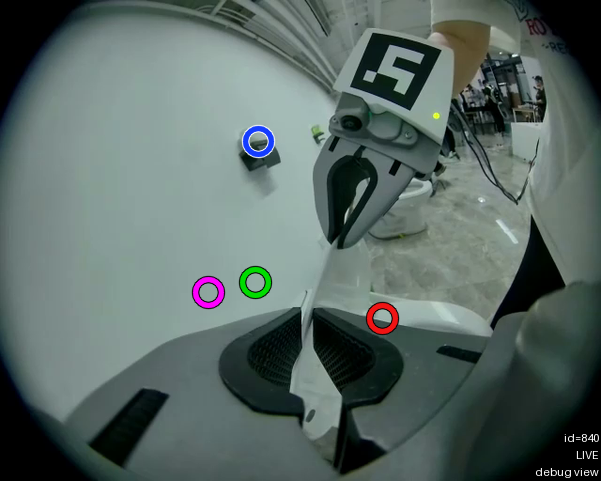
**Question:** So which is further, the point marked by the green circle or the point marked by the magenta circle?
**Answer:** the point marked by the green circle

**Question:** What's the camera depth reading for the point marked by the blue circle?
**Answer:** 21.0 in

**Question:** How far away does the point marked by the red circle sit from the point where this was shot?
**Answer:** 15.0 in

